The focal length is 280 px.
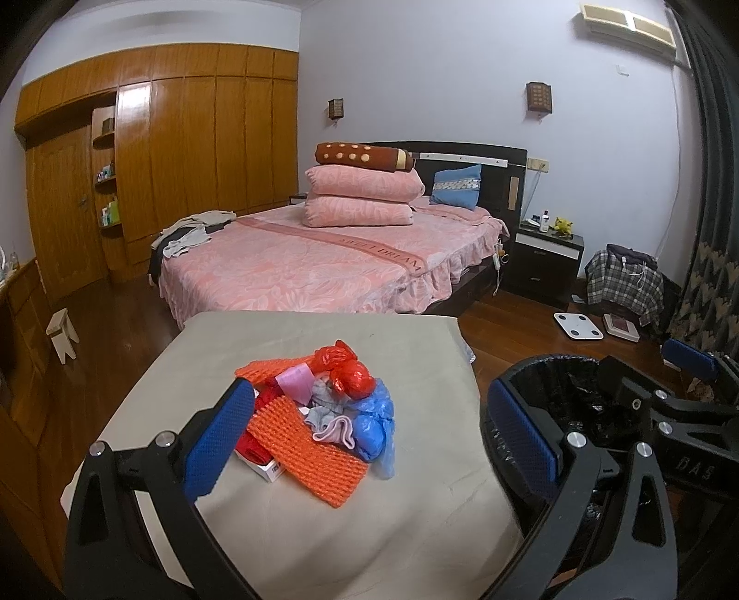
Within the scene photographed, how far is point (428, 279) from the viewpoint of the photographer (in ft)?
3.793

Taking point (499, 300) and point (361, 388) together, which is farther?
point (499, 300)

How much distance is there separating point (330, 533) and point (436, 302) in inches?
40.98

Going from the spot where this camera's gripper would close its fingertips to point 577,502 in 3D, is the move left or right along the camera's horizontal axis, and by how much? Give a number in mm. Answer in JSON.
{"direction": "right", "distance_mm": 49}

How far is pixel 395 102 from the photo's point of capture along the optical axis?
223.5 centimetres

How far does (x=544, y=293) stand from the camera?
1.679 m

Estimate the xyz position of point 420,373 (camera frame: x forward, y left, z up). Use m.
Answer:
(0.437, -0.076, -0.111)

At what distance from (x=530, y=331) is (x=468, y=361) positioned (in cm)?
120.5

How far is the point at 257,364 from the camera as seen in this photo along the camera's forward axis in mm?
405

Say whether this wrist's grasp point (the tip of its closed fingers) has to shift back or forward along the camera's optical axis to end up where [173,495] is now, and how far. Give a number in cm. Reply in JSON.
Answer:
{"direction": "back", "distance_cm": 8.5}

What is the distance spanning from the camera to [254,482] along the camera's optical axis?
0.257m

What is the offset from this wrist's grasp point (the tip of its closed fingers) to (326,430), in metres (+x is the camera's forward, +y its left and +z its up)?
(0.151, 0.049, -0.102)

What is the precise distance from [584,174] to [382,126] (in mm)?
1914

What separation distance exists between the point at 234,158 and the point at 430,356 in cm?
332.5

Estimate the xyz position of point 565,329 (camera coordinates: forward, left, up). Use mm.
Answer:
(1395, -1142, -155)

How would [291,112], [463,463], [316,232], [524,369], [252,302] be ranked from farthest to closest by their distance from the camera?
[291,112] > [316,232] > [252,302] > [524,369] > [463,463]

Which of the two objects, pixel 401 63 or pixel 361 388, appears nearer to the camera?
pixel 361 388

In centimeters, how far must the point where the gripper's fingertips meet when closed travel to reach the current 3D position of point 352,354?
21.7

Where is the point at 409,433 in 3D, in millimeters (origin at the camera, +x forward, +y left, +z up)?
(333, -48, -165)

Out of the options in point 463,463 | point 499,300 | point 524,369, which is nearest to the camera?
point 463,463

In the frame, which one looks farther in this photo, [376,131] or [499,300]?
[376,131]

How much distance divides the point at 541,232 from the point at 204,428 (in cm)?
197.9

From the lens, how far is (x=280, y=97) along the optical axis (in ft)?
9.142

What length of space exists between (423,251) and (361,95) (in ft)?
7.753

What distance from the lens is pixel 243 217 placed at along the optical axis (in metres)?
1.931

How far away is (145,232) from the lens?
2.174 metres

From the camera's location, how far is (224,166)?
8.719ft
